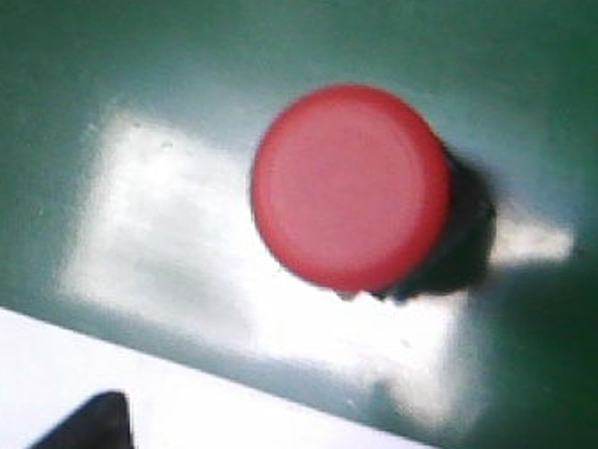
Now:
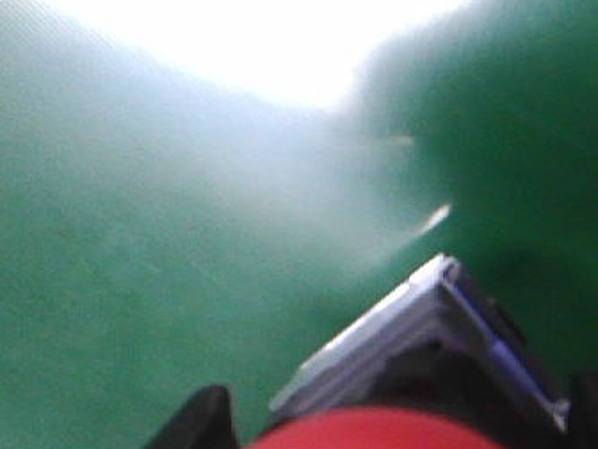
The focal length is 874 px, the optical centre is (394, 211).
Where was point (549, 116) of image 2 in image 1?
out of view
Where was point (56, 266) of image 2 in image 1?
hidden
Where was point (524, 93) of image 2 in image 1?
out of view
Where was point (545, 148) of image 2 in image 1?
out of view
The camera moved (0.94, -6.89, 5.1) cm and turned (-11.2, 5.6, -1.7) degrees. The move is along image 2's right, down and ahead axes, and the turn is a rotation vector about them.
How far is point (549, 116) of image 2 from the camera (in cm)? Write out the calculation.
Match in image 1: out of view, so can't triangulate
Depth ~ 17.1 cm
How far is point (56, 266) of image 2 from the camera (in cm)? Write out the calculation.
Match in image 1: hidden, so can't triangulate
Depth ~ 18.2 cm
